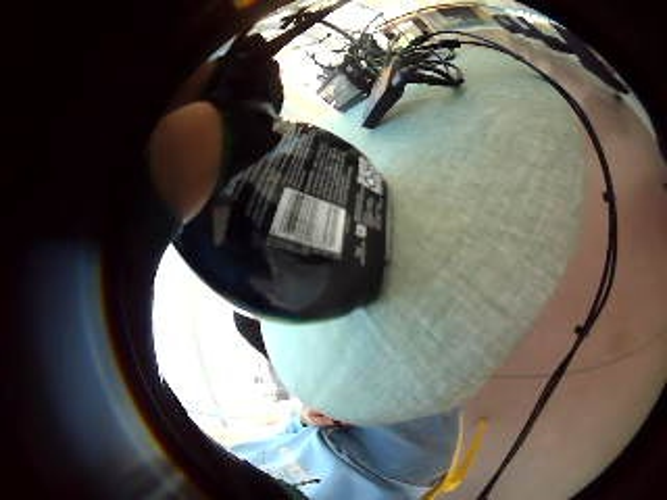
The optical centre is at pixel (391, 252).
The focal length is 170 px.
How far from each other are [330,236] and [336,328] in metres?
0.088

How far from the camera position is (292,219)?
66mm

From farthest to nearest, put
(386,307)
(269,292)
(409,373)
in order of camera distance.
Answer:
(386,307) → (409,373) → (269,292)

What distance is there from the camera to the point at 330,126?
390mm

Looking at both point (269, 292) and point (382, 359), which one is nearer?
point (269, 292)

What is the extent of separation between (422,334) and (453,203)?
7.6 cm

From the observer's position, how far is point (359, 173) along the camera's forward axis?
0.111 m

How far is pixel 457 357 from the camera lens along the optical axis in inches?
2.73

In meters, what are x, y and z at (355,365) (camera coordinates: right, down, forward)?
(-0.027, 0.085, 0.108)

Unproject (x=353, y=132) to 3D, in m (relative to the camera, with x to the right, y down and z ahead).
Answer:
(-0.061, -0.194, 0.227)

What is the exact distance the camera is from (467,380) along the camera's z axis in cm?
6.2

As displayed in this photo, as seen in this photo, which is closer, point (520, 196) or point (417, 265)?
point (520, 196)

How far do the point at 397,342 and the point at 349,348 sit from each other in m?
0.047

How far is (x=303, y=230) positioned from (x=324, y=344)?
11.9cm

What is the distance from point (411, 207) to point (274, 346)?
0.309 m

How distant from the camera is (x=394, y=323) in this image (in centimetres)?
9.7

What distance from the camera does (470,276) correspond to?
0.077 m

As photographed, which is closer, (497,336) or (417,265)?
(497,336)

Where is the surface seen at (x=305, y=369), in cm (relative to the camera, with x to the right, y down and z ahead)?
(-9.9, 13.7, 15.0)

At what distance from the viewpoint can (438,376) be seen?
7.2cm

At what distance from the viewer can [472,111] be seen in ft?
0.316

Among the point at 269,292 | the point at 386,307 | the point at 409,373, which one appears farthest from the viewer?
the point at 386,307

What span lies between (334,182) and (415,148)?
77 mm
